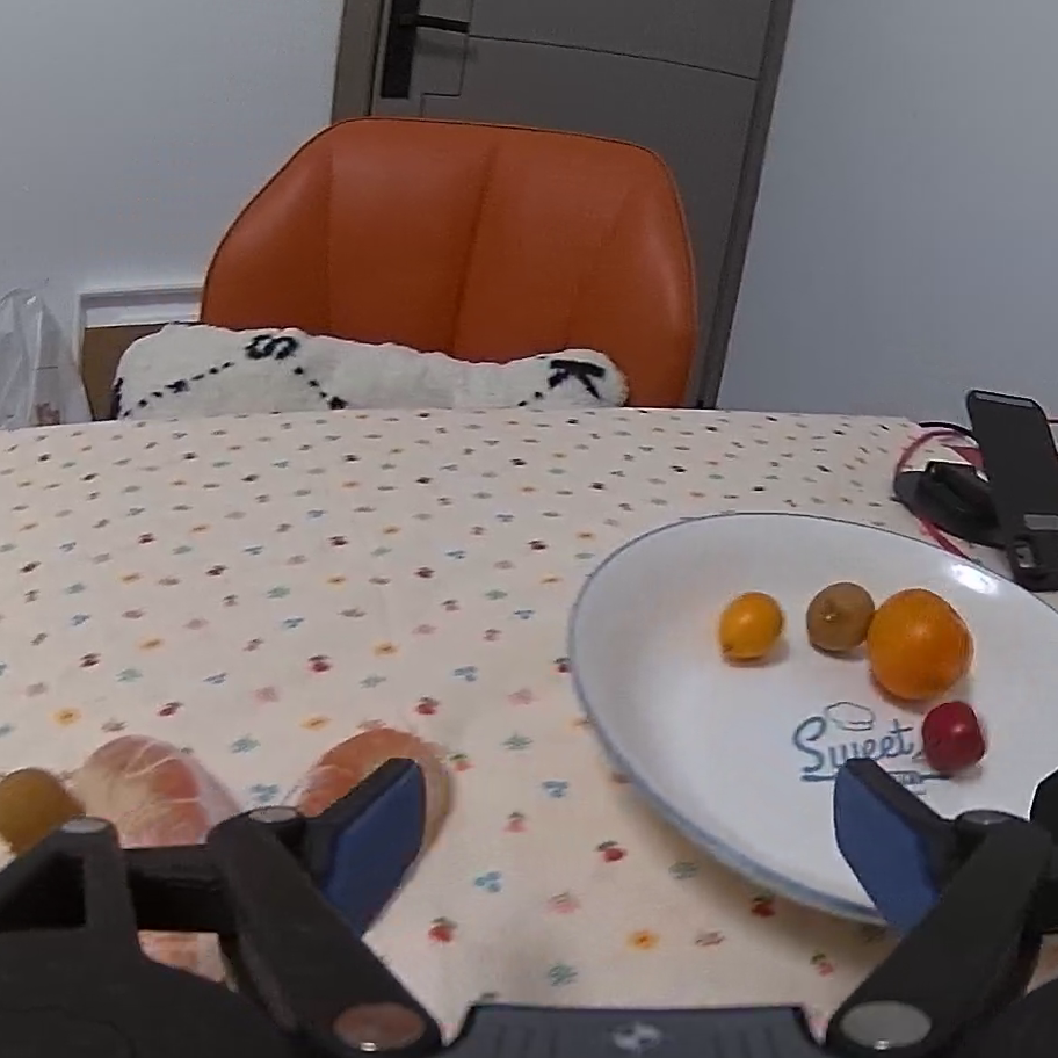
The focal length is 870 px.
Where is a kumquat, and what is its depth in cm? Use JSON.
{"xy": [751, 627], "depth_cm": 31.1}
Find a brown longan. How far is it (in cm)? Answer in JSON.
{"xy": [838, 615], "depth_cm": 32.0}
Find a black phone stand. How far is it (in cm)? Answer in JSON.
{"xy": [1021, 491], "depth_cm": 43.8}
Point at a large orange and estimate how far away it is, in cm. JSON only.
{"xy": [919, 644], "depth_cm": 29.2}
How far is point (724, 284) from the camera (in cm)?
182.0
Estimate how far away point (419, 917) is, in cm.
20.9
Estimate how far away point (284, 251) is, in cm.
73.4
